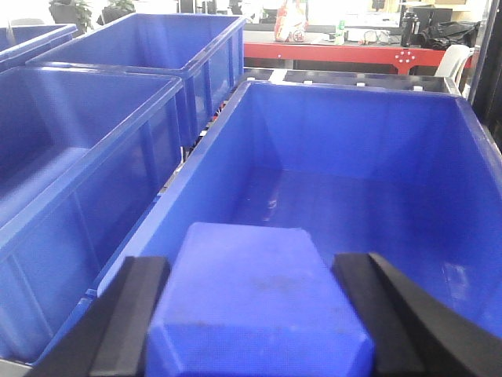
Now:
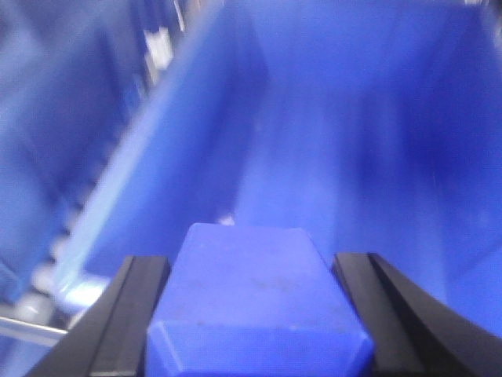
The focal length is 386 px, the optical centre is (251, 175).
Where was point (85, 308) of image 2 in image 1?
hidden
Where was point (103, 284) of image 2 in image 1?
hidden
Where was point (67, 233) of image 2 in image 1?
hidden
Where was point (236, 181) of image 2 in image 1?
hidden
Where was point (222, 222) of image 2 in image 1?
hidden
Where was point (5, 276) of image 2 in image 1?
[45, 332]
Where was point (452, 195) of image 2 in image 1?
[454, 257]
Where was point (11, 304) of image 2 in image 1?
hidden
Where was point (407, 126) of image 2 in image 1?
[408, 209]
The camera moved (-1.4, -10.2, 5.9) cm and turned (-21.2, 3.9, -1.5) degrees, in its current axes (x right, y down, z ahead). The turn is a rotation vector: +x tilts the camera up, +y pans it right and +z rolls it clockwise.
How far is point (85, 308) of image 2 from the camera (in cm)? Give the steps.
Match in image 1: hidden, so can't triangulate
Depth by eye ≈ 24.1 cm
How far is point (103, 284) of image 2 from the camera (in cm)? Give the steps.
Match in image 1: hidden, so can't triangulate
Depth by eye ≈ 25.9 cm
